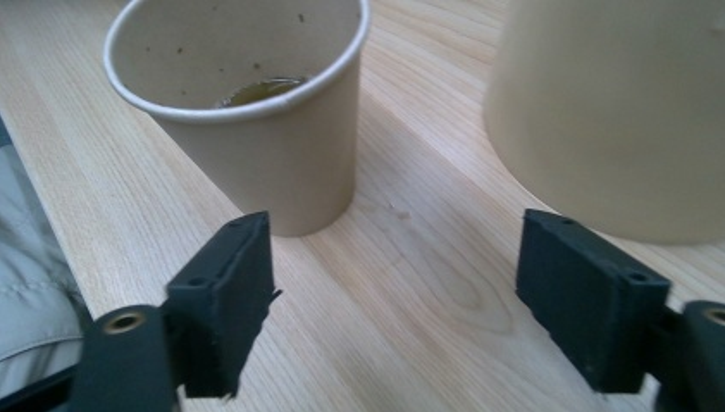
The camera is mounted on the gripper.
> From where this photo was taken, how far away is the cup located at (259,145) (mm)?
Approximately 98 millimetres.
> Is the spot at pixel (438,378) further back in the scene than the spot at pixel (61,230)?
No.
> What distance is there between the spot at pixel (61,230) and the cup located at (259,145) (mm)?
Approximately 132 millimetres.
